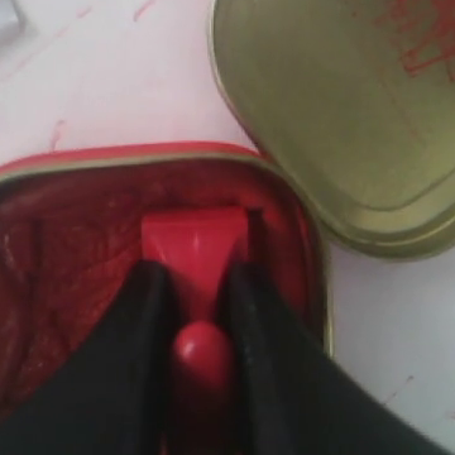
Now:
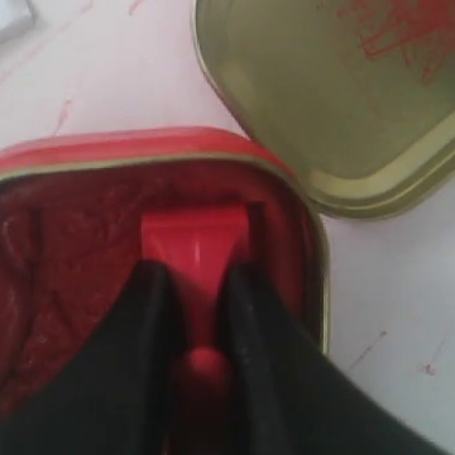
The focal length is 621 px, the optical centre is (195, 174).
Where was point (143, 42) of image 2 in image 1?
[150, 53]
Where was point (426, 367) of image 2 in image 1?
out of view
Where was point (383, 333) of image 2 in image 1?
[410, 377]
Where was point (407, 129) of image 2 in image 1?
[448, 155]
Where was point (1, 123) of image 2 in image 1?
out of view
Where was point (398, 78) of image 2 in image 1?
[440, 98]
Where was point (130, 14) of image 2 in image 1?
[135, 20]
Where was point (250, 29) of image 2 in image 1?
[274, 40]
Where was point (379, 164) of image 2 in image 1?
[415, 194]
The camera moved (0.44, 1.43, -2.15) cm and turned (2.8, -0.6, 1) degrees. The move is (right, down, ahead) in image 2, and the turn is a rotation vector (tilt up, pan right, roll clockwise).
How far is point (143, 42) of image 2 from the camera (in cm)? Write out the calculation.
In image 1: (150, 53)
Lens distortion: small
With the camera's turn undone = (150, 53) rotated by (-2.8, 0.6, -1) degrees = (155, 85)
Parallax in y = 85 - 42 = 43 px
Pixels from centre = 85 - 174 = -89 px
Depth = (focal length * move down - pixels from centre * move ahead) / parallax = (621 * 1.43 - (-89) * (-2.15)) / 43 = (888.03 - 191.35) / 43 = 696.68 / 43 = 16.2 cm
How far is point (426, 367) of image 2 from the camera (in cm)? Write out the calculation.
In image 1: out of view, so can't triangulate
Estimated depth ≈ 18.9 cm
